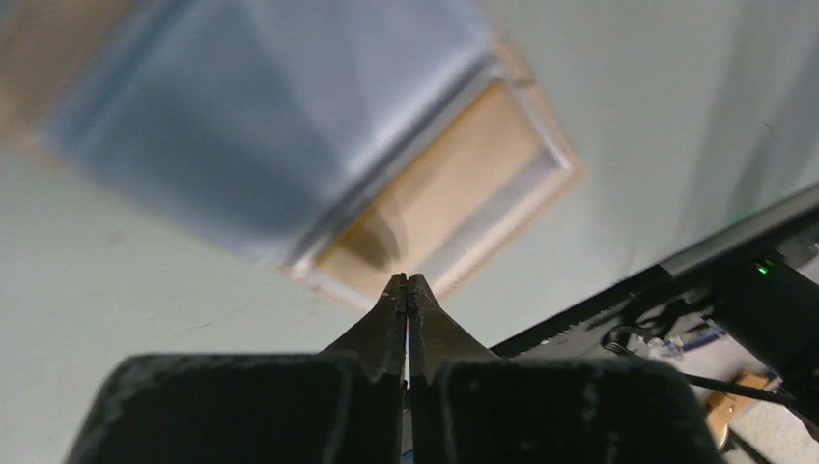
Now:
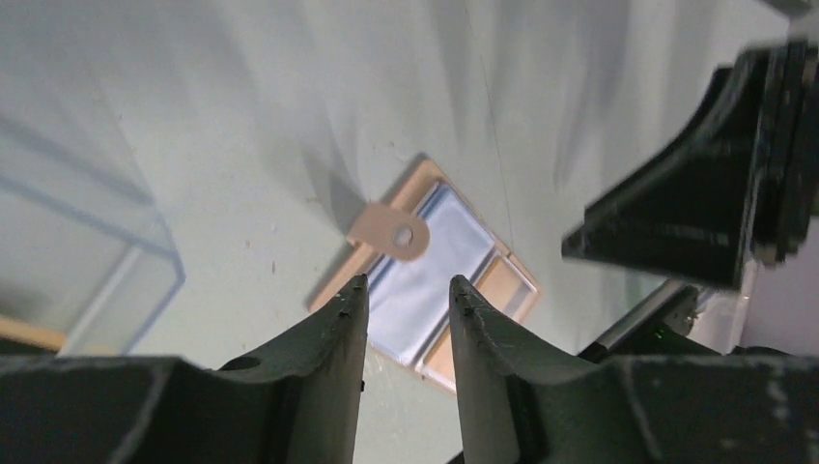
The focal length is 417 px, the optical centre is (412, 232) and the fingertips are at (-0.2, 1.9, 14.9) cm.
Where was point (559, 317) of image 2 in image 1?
[604, 226]
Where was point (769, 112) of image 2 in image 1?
out of view
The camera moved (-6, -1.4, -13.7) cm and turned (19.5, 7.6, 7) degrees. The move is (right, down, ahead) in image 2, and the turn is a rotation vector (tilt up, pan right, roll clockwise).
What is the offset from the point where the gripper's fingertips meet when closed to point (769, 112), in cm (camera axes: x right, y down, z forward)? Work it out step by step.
In image 1: out of view, so can't triangulate
Depth by eye ≈ 15.7 cm
Right of the camera ≈ 13.6 cm
Down from the camera ≈ -4.6 cm
From the fingertips = (right, down, depth) - fingertips = (13.6, -4.6, 15.7) - (-0.2, 1.9, 14.9) = (13.8, -6.5, 0.8) cm
If I closed now, would that point be between the fingertips? no
